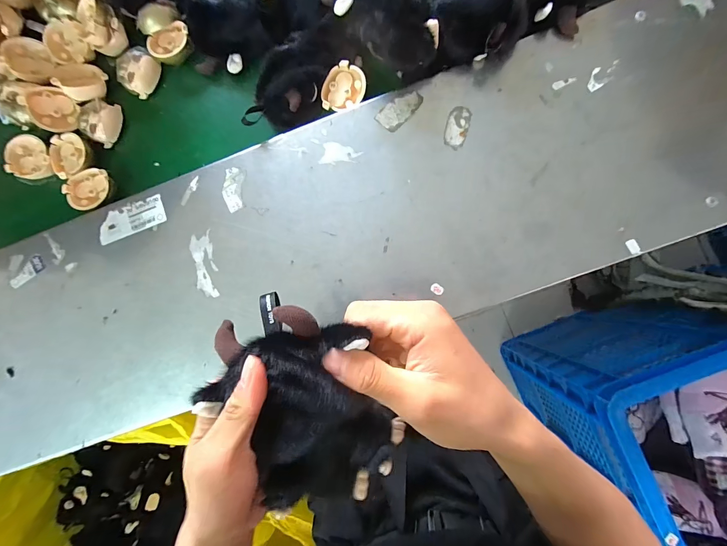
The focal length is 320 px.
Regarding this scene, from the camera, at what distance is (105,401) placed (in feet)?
1.170

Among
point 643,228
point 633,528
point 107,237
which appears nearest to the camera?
point 633,528

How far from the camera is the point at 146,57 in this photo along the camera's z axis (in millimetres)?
371

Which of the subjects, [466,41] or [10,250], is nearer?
[466,41]

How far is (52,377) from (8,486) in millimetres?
493

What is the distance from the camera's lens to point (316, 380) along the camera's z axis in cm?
18.4

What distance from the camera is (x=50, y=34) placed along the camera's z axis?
37.8 centimetres

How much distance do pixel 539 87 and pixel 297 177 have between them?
0.848ft

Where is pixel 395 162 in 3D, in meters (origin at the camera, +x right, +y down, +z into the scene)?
(0.033, -0.113, 0.330)

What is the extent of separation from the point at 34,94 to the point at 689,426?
1015mm

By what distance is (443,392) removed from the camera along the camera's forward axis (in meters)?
0.176

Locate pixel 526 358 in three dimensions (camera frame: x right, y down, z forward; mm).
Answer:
(416, 219, 816)

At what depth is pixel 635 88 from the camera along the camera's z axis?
30.8cm

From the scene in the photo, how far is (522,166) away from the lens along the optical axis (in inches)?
12.43

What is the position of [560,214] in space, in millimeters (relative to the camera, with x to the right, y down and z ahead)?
(190, -56, 309)

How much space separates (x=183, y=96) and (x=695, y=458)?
0.933 m

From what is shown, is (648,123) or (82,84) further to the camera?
(82,84)

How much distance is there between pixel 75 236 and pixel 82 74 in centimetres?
19.1

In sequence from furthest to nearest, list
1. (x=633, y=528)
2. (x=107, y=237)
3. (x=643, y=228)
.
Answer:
1. (x=107, y=237)
2. (x=643, y=228)
3. (x=633, y=528)

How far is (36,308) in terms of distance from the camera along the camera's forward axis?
0.361m

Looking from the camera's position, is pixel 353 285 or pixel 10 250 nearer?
pixel 353 285

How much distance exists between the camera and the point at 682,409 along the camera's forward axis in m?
0.521

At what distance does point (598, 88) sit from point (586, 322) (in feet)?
2.420
